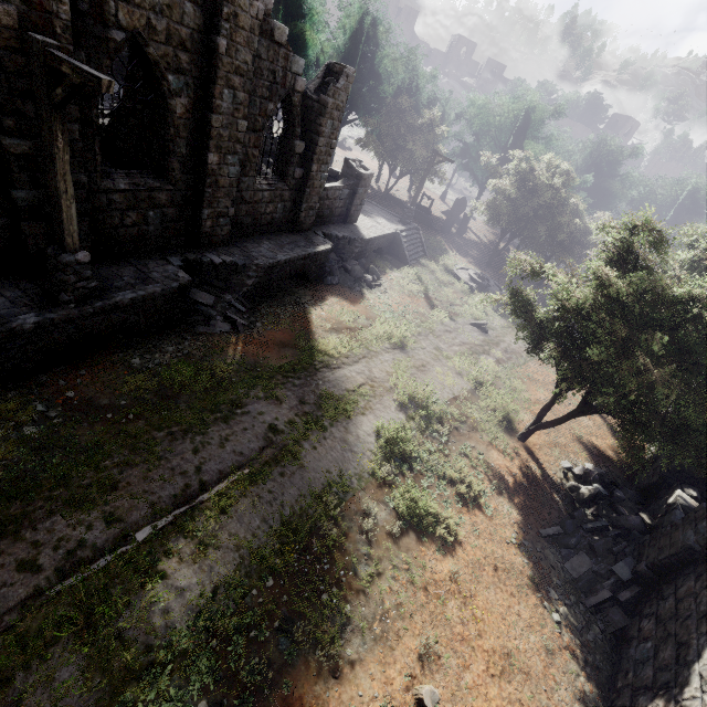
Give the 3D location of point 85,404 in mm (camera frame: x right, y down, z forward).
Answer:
(-5790, 1110, 7641)

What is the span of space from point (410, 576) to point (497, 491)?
13.9ft

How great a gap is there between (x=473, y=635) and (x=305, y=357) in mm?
8167

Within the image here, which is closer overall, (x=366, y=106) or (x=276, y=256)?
(x=276, y=256)

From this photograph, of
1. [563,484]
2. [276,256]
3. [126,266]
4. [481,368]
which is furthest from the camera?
[481,368]

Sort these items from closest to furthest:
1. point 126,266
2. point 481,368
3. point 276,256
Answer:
point 126,266, point 276,256, point 481,368

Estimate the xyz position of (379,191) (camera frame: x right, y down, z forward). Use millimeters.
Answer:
(2607, -16252, 35500)

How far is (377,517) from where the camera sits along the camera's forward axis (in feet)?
26.5

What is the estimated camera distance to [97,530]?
19.4ft

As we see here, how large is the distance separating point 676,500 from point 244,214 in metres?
16.9

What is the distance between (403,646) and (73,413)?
7882mm

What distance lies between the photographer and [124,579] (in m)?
5.54

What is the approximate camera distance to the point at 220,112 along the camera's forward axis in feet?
32.2

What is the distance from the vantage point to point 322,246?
1582 centimetres

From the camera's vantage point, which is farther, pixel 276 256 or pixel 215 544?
pixel 276 256

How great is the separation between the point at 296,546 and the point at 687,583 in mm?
8240

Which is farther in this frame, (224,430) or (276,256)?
(276,256)

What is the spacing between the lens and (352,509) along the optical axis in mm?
8008

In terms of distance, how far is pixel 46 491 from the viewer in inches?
240

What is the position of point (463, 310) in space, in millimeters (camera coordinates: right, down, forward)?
(6345, -2455, 20406)

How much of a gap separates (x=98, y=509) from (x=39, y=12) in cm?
862

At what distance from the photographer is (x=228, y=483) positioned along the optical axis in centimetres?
739

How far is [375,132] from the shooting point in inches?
1399
